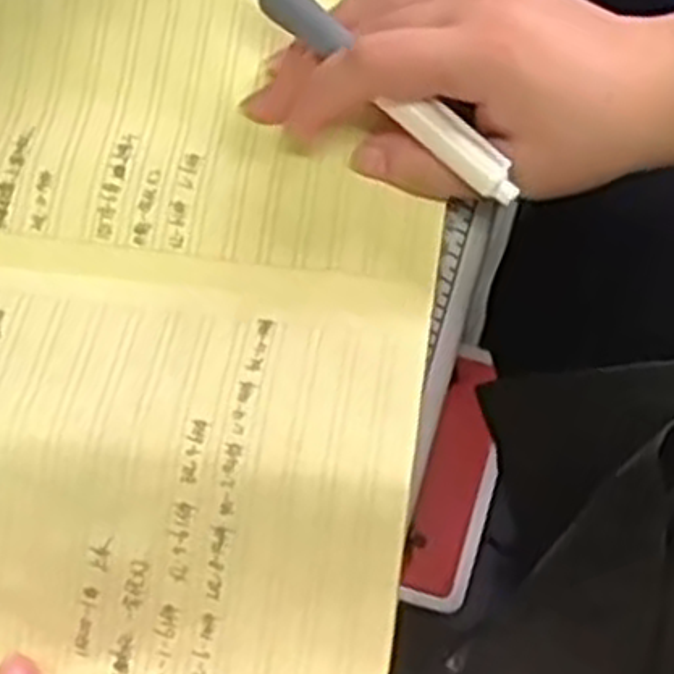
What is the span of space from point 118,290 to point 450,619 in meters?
0.699

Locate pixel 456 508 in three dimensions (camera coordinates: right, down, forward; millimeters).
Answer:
(109, 156, 1028)

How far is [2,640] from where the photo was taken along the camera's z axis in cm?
36.8

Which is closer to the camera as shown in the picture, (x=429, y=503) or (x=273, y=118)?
(x=273, y=118)

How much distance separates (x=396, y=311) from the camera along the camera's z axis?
384 mm

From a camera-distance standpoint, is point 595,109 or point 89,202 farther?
point 89,202

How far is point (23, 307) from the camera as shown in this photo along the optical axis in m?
0.393

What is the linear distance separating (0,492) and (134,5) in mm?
185

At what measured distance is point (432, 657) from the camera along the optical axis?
1012 millimetres

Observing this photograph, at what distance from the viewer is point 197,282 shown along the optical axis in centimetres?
39.5

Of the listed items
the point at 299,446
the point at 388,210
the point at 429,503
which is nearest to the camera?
the point at 299,446

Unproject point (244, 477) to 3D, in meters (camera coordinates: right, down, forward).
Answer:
(-0.029, 0.044, 0.362)

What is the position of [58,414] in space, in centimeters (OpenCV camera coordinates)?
(-8.7, 2.4, 36.9)

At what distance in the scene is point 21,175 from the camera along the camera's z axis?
1.356ft

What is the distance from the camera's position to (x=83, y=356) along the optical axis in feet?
1.252

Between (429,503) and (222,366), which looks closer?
(222,366)

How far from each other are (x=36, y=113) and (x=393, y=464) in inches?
7.27

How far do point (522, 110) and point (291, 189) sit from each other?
3.52 inches

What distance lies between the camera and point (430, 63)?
363 mm

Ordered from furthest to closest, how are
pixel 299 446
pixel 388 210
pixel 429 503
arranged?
pixel 429 503 > pixel 388 210 > pixel 299 446

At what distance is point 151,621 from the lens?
36.4 cm

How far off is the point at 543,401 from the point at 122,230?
0.883 feet

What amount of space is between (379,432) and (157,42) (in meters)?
0.171
